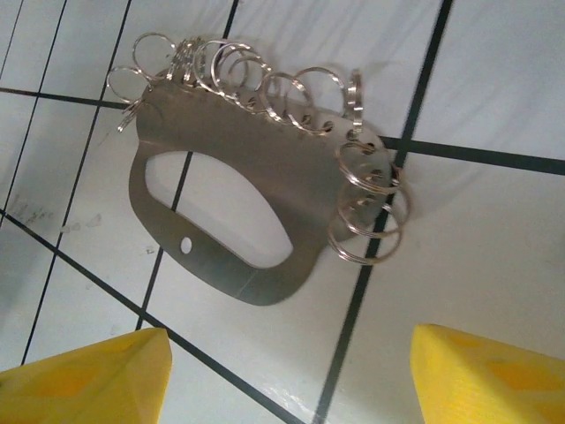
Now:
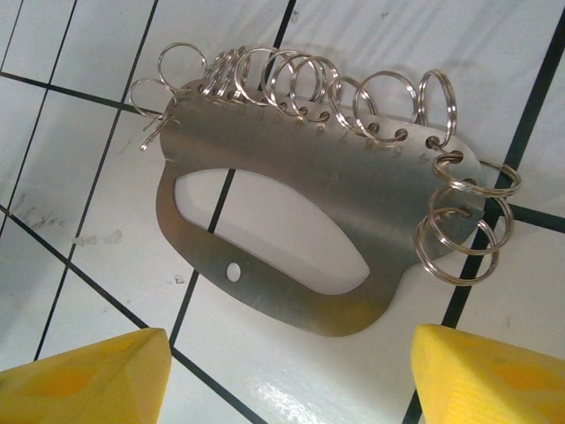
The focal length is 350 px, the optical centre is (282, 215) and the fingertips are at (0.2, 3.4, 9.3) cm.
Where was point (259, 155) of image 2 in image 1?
[214, 140]
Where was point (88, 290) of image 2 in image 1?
[73, 272]
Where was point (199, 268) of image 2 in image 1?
[161, 243]
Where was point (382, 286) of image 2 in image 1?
[302, 261]
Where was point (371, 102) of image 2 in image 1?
[308, 96]
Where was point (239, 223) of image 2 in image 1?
[195, 202]
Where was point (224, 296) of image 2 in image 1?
[178, 266]
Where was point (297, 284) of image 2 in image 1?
[235, 258]
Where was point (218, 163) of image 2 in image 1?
[180, 146]
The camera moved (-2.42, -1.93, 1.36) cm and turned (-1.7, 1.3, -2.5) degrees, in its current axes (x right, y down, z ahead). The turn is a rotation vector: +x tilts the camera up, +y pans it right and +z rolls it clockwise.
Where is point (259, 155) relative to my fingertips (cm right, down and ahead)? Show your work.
Same point in image 1: (214, 140)
Lens distortion: small
With the camera's turn undone = (214, 140) rotated by (1.7, -1.3, 2.5) degrees = (209, 126)
Disparity in x = 209 - 259 = -50 px
Pixels from centre = 209 - 282 = -73 px
Depth = (focal length · move right - pixels from centre · move ahead) / disparity = (350 · (-2.42) - (-73) · 1.36) / (-50) = (-847 - (-99.28)) / (-50) = -747.72 / (-50) = 15.0 cm
Right of the camera = (x - centre x) · depth / focal length = (259 - 282) · 15.0 / 350 = -1.0 cm
Down from the camera = (y - centre y) · depth / focal length = (155 - 215) · 15.0 / 350 = -2.6 cm
Offset = (right, down, depth) - fingertips = (-1.0, -2.6, 15.0) - (0.2, 3.4, 9.3) = (-1.2, -6.0, 5.7) cm
Would the fingertips close on that exact spot? no
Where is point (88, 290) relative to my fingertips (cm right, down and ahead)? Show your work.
Same point in image 1: (73, 272)
Lens distortion: small
With the camera's turn undone = (73, 272) rotated by (1.7, -1.3, 2.5) degrees = (61, 253)
Disparity in y = 253 - 290 = -37 px
Pixels from centre = 253 - 215 = 38 px
Depth = (focal length · move down - pixels from centre · move ahead) / disparity = (350 · (-1.93) - 38 · 1.36) / (-37) = (-675.5 - 51.68) / (-37) = -727.18 / (-37) = 19.7 cm
Right of the camera = (x - centre x) · depth / focal length = (88 - 282) · 19.7 / 350 = -10.9 cm
Down from the camera = (y - centre y) · depth / focal length = (290 - 215) · 19.7 / 350 = 4.2 cm
Offset = (right, down, depth) - fingertips = (-10.9, 4.2, 19.7) - (0.2, 3.4, 9.3) = (-11.1, 0.8, 10.4) cm
Would the fingertips close on that exact spot? no
